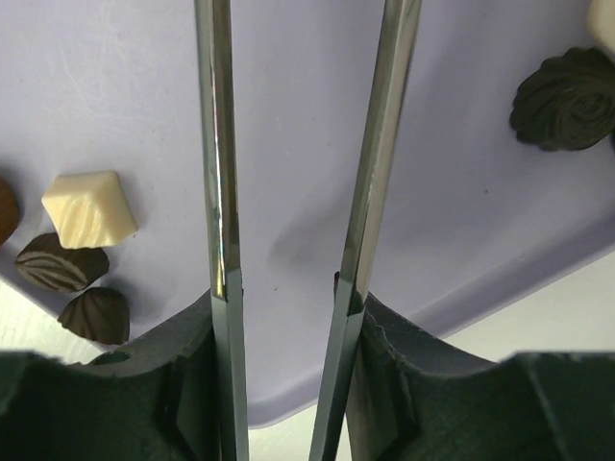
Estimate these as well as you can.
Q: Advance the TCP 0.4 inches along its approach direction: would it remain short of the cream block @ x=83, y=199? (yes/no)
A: yes
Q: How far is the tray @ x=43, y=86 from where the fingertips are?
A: roughly 4.3 inches
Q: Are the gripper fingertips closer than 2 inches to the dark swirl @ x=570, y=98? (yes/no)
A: no
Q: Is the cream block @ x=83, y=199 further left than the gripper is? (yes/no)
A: yes
